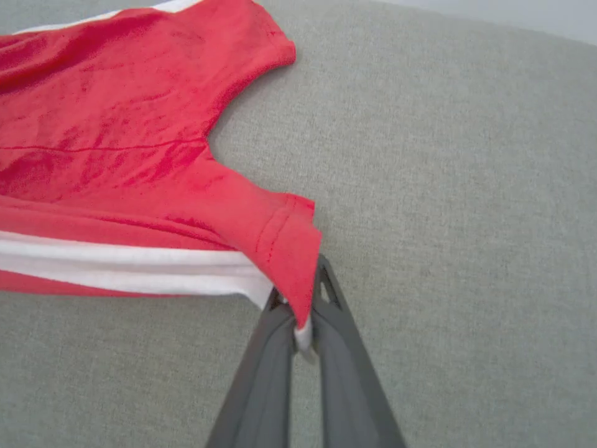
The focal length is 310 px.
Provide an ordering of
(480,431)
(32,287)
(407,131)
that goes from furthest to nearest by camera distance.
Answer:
(407,131) → (32,287) → (480,431)

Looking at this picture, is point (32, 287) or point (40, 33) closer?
point (32, 287)

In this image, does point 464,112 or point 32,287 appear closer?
point 32,287

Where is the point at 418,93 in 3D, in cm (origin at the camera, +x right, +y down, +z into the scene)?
(10.5, -11.4, 26.9)

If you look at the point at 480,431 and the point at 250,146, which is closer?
the point at 480,431

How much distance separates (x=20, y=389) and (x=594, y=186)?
441mm

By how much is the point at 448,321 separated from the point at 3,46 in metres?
0.417

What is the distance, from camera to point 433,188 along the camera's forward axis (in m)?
0.225

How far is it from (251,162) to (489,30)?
297mm

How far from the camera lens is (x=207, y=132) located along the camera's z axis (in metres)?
0.242

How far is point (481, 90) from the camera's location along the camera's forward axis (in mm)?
274

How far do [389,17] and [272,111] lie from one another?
7.27 inches

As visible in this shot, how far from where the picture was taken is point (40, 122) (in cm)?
24.1

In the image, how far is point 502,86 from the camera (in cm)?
27.8

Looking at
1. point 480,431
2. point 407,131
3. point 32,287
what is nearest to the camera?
point 480,431

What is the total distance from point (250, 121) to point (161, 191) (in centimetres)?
8.8

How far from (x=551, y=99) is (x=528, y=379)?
0.820 feet

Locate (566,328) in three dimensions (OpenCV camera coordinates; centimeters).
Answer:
(17.5, 6.8, 18.4)

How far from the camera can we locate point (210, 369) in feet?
0.601

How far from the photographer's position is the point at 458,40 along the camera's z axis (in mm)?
309

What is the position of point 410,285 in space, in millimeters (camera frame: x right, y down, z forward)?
(73, 40, 196)

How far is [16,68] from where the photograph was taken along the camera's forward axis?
255 millimetres

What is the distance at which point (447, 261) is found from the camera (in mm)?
202
